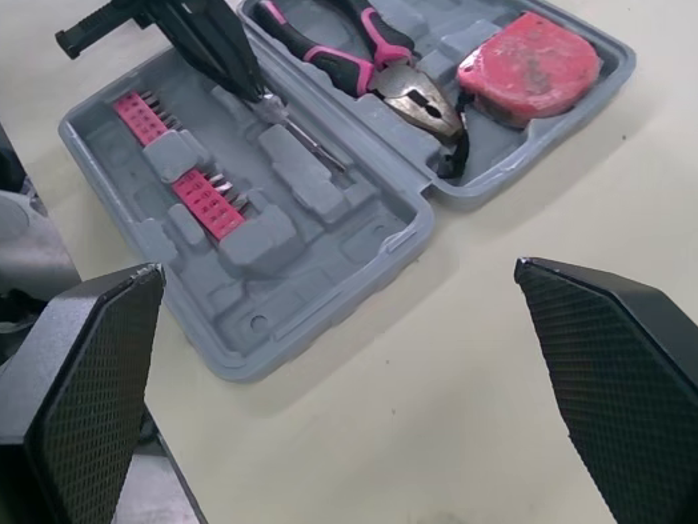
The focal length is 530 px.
Is the tape measure's width under 3 centimeters? Reply YES or NO.
Answer:
NO
Along the viewing direction, how far away is the tape measure?
Answer:
26.3 centimeters
